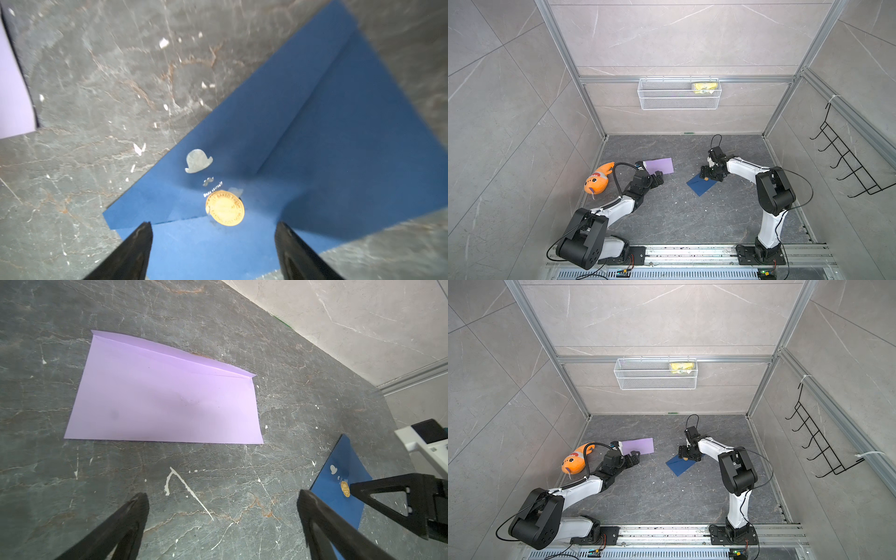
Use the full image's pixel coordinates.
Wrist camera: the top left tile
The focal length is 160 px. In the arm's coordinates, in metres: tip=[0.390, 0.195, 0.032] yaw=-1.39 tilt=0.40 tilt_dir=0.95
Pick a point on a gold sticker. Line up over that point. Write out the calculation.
Gold sticker: pixel (224, 208)
Where the gripper would land: (223, 211)
Offset right in the image ≈ 0.001 m
Offset up in the image ≈ 0.003 m
Image right, in the arm's axes = (cos(yaw), sin(yaw)) = (cos(-1.39), sin(-1.39)) = (0.180, -0.984)
Image up, in the arm's axes = (-sin(yaw), cos(yaw)) = (0.984, 0.180)
Move = offset right × image right + offset up × image up = 0.001 × (0.180, -0.984) + 0.003 × (0.984, 0.180) = (0.003, 0.000) m
Target = tip + move = (0.390, 0.195) + (0.003, 0.000) = (0.393, 0.195) m
Distance to move = √(0.003² + 0.000²) = 0.003 m
Lined up to begin with (within 0.02 m)? 0.003 < 0.02, so yes
